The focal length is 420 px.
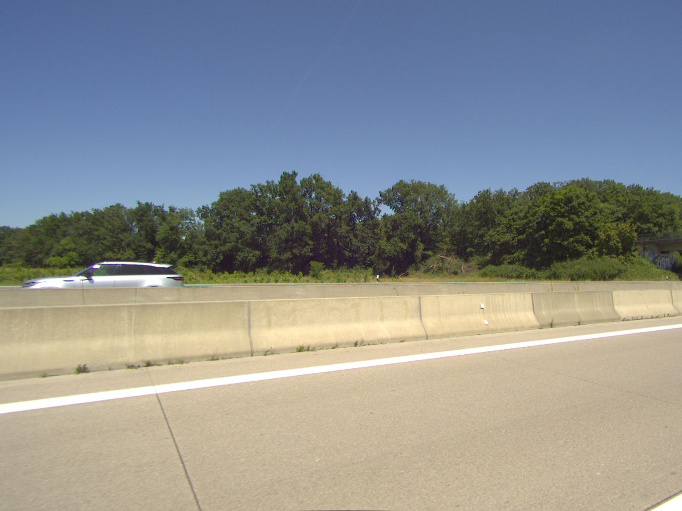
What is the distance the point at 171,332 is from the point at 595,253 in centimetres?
7129

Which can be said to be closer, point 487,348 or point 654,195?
point 487,348

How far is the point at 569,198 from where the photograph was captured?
67.5 m

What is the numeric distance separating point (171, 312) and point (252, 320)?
1.22m

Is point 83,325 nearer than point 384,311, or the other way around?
point 83,325

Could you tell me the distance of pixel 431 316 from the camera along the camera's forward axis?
859 cm

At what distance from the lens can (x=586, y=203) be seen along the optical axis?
67266 mm

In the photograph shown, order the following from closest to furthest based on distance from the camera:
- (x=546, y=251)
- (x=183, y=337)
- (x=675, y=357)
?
(x=183, y=337), (x=675, y=357), (x=546, y=251)

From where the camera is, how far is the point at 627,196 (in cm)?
7782

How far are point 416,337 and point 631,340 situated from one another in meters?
4.27

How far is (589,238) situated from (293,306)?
238 feet

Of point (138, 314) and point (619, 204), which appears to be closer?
point (138, 314)

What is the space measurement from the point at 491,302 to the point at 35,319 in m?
8.37

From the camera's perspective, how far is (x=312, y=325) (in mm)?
7192

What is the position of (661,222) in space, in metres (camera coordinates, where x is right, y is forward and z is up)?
(58.69, 75.66, 5.90)

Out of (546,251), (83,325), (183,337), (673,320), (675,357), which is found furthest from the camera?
(546,251)

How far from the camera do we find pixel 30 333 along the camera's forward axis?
5.37m

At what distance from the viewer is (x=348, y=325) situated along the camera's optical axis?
298 inches

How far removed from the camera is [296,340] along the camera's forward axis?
692 centimetres

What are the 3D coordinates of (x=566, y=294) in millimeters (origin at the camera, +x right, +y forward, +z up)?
(5942, 10926, -1003)

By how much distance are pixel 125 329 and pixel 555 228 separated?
7368cm

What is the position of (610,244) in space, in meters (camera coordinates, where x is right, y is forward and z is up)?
(40.98, 63.00, 1.60)

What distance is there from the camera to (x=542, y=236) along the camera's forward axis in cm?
6954
